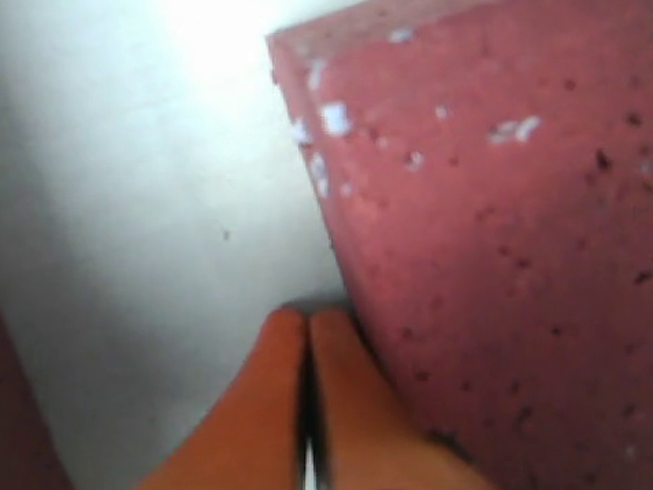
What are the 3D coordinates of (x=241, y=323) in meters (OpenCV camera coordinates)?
(-0.015, 0.014, 0.123)

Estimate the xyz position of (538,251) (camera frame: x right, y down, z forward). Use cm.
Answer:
(2.5, 0.1, 8.1)

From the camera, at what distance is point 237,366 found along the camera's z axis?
0.411 feet

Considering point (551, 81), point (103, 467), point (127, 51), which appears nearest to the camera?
point (551, 81)

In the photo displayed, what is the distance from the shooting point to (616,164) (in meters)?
0.079

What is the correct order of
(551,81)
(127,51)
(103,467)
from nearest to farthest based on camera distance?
(551,81) < (127,51) < (103,467)

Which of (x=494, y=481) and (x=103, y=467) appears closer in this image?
(x=494, y=481)

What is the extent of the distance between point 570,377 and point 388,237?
0.030 meters

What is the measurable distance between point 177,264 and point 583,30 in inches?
2.92

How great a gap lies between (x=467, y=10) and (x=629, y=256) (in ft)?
0.117

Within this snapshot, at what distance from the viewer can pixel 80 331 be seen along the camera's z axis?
117mm

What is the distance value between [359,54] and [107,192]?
0.058m

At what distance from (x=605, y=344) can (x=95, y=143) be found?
8.0 cm

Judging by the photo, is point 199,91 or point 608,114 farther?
point 199,91

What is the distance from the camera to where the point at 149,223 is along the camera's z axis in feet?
0.372

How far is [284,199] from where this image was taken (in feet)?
0.382

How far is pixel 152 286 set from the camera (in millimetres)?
117

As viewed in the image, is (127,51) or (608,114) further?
(127,51)

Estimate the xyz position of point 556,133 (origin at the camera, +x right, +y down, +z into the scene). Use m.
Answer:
(0.026, -0.013, 0.076)

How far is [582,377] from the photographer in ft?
0.286

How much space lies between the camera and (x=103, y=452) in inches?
4.94

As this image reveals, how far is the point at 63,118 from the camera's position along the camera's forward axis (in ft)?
0.344
